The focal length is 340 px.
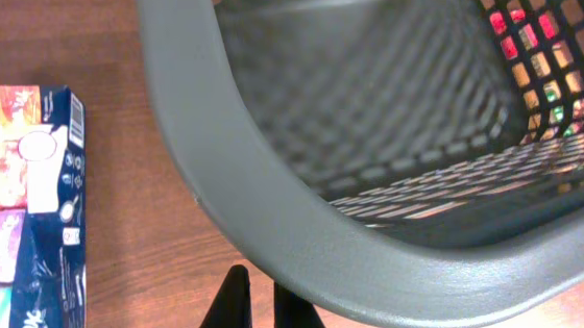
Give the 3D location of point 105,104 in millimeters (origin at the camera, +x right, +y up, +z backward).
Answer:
(-194, 62, -343)

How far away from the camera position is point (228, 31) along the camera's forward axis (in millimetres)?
361

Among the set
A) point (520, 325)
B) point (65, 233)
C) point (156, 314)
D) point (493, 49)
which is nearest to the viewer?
point (65, 233)

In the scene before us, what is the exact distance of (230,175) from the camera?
0.236ft

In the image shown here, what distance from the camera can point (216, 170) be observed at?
0.235 ft

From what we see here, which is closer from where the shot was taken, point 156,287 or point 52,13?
point 156,287

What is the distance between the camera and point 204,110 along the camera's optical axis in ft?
0.24

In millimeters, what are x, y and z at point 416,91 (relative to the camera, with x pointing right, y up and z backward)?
(145, 85, -401)

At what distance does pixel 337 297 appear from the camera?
0.229ft

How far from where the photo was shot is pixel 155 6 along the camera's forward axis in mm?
77

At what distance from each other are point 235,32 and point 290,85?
0.271 ft

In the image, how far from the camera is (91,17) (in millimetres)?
361

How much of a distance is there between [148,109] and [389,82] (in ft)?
0.89

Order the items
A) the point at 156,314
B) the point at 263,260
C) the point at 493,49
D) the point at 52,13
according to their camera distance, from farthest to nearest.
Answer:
the point at 493,49 → the point at 52,13 → the point at 156,314 → the point at 263,260

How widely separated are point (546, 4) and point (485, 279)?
17.22 inches

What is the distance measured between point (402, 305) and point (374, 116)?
1.072 ft

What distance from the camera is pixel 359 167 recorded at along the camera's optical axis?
14.22 inches

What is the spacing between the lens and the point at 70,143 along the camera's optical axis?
288 mm

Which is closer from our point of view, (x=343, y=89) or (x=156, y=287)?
(x=156, y=287)

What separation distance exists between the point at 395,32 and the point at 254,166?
0.40 meters

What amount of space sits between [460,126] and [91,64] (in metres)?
0.42

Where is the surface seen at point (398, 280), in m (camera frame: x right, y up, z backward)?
(0.023, -0.025, -0.073)

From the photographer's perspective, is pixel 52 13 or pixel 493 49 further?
pixel 493 49
